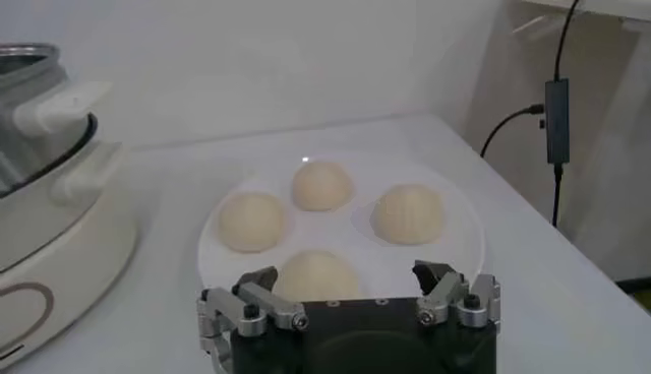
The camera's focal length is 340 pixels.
Between the surface at column 520, row 301 and the surface at column 627, row 250, which is further from where the shot was taken? Answer: The surface at column 627, row 250 lies farther out.
need distance the surface at column 92, row 107 to the surface at column 626, row 21
Measure in cm. Answer: Roughly 67.3 cm.
Please report the distance between the lens and the surface at column 100, row 325. Measure in cm. Answer: Its depth is about 32.3 cm.
Which is the closer of the two, the surface at column 92, row 107 or the surface at column 626, row 21? Answer: The surface at column 92, row 107, by the look of it.
Would you say the surface at column 73, row 120 or the surface at column 83, row 246 is farther from the camera? Answer: Probably the surface at column 83, row 246.
The surface at column 83, row 246 and the surface at column 520, row 301: distance? Measure in cm. Answer: About 41.8 cm.
